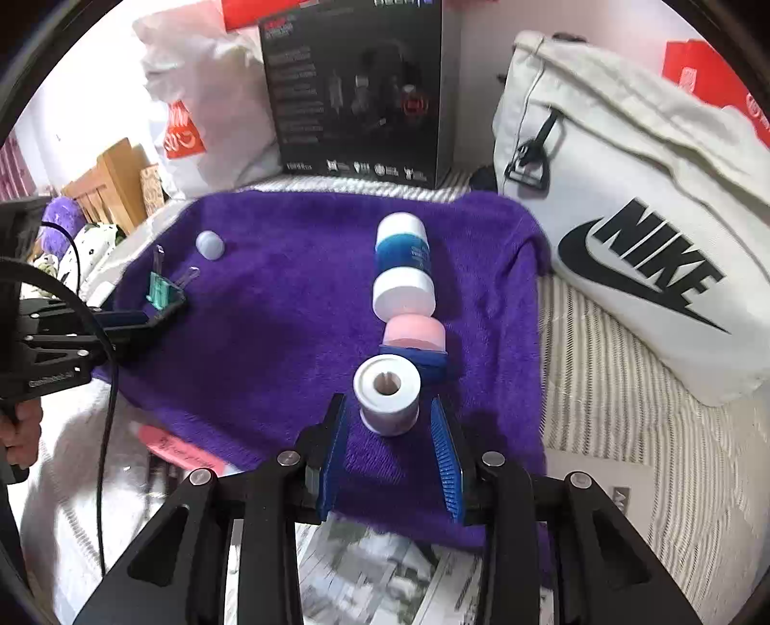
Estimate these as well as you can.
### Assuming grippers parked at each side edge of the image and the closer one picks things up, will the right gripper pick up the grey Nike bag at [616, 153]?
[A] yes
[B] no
A

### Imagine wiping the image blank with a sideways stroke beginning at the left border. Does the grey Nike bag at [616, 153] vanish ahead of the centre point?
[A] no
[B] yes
A

